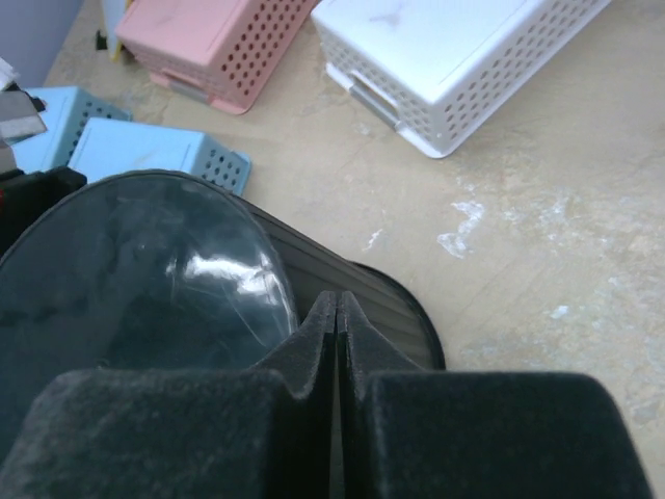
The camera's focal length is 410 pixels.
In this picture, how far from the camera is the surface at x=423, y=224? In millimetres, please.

420 mm

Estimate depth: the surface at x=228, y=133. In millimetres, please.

538 mm

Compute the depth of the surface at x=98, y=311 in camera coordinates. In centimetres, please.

18.3 cm

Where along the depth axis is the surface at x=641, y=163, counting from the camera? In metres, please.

0.367 m

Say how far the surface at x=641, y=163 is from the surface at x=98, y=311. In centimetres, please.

44.0 cm

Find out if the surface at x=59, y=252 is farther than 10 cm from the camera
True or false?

true

